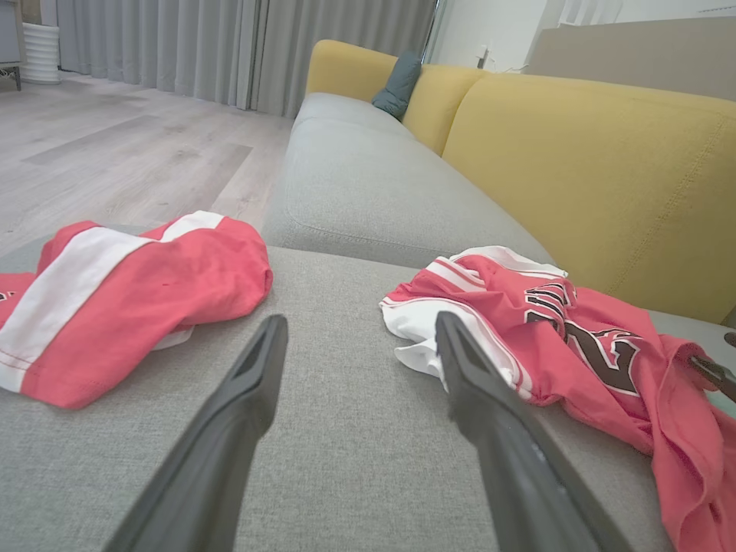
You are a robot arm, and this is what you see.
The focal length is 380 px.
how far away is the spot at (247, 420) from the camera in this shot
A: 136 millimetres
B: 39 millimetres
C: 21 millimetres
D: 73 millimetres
D: 73 millimetres
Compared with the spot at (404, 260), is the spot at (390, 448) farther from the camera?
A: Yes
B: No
B: No
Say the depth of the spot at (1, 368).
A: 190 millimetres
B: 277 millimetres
A: 190 millimetres
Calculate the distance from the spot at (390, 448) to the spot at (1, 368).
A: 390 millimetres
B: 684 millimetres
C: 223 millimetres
C: 223 millimetres
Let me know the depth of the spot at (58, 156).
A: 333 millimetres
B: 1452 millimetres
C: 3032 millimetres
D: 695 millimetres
B: 1452 millimetres
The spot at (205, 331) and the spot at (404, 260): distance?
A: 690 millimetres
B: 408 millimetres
B: 408 millimetres
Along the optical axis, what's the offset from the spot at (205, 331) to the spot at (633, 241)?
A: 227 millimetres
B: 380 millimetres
B: 380 millimetres
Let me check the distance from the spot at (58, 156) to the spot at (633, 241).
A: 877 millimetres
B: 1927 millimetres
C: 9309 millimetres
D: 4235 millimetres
B: 1927 millimetres
